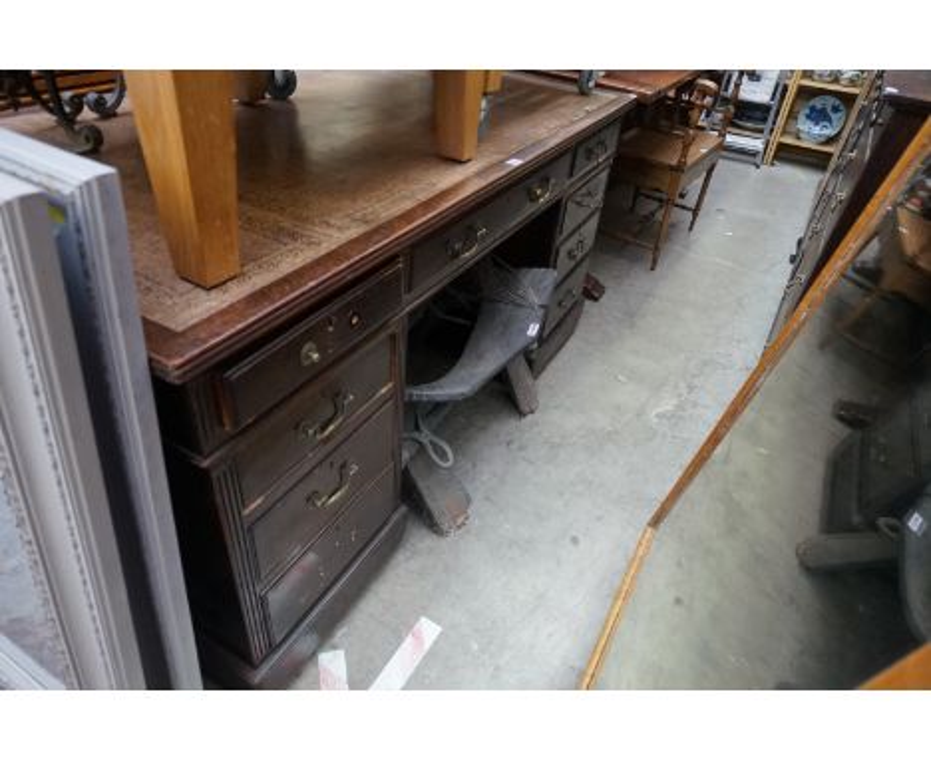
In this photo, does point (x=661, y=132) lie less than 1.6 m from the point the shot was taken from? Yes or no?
no
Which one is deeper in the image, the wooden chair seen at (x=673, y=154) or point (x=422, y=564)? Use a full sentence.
Of point (x=422, y=564) and the wooden chair seen at (x=673, y=154), the more distant from the viewpoint is the wooden chair seen at (x=673, y=154).
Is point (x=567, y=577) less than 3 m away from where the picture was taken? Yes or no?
yes
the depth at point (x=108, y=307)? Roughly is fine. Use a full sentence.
Judging by eye, point (x=108, y=307) is 1.0 m from the camera.
